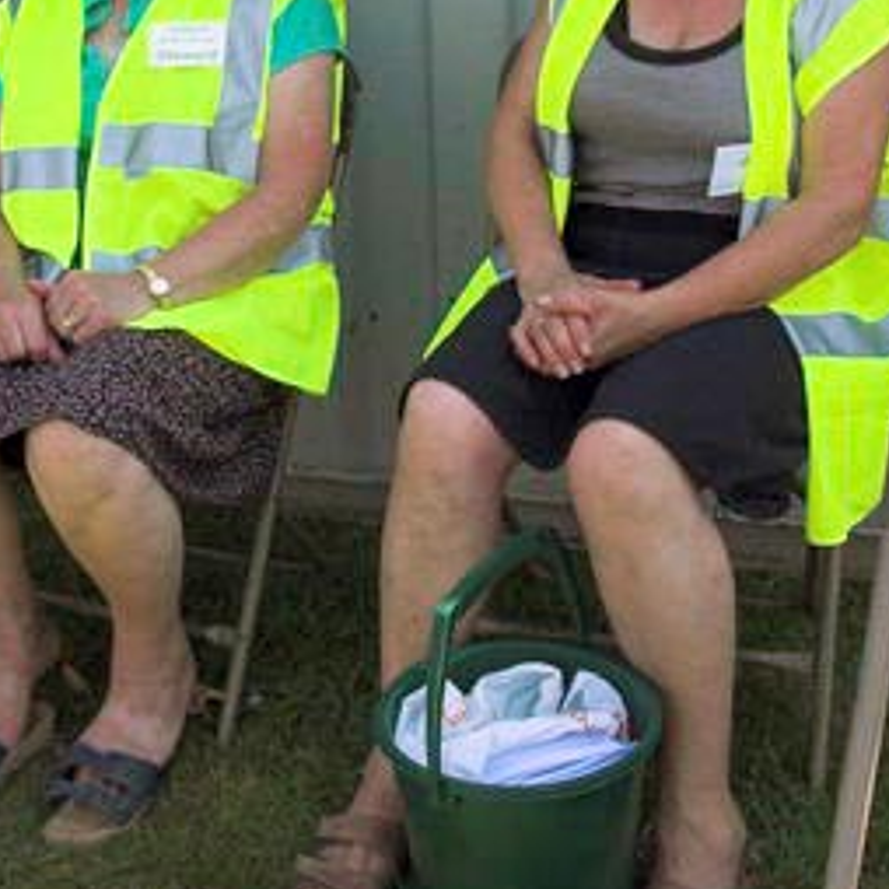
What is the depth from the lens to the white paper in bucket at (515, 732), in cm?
237.5
